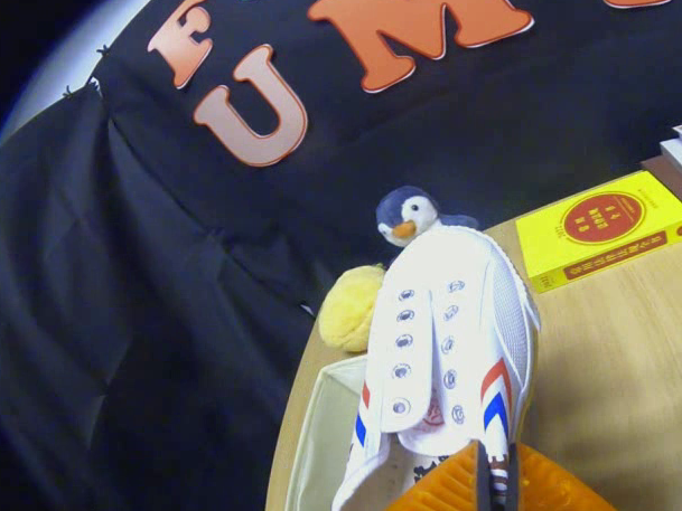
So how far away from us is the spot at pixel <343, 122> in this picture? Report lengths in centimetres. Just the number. 77.7
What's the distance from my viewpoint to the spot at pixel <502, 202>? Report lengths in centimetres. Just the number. 76.2
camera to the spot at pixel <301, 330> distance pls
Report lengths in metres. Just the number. 1.144
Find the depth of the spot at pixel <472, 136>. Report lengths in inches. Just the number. 27.2
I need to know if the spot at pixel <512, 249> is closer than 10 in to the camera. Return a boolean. false
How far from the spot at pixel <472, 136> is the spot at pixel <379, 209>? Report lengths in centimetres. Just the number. 29.4
